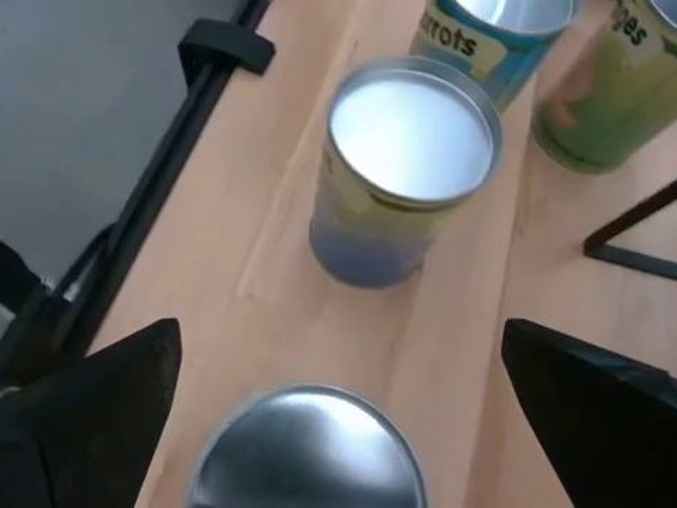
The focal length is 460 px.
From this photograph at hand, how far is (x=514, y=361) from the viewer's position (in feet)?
0.348

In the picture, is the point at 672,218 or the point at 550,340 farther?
the point at 672,218

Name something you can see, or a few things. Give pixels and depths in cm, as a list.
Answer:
- white-topped can [401, 157]: 17.2 cm

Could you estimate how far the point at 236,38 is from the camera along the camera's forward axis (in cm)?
30.0

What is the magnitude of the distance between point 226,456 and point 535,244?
21.9 cm

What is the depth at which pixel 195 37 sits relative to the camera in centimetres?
29.6

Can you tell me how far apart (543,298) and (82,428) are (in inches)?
9.80

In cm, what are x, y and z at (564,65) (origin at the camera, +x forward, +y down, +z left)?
(33.8, -13.4, -16.1)

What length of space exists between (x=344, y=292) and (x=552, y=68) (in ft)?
0.756

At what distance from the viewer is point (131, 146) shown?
1.215m

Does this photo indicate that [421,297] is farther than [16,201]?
No

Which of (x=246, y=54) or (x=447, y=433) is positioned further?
(x=246, y=54)

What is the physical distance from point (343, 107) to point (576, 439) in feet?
0.446

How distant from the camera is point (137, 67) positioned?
133.2cm

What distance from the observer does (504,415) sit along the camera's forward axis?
23.2cm

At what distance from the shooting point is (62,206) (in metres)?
1.112

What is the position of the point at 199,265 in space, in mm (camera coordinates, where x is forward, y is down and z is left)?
(239, 6, 74)

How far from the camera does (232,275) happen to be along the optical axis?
0.240 m
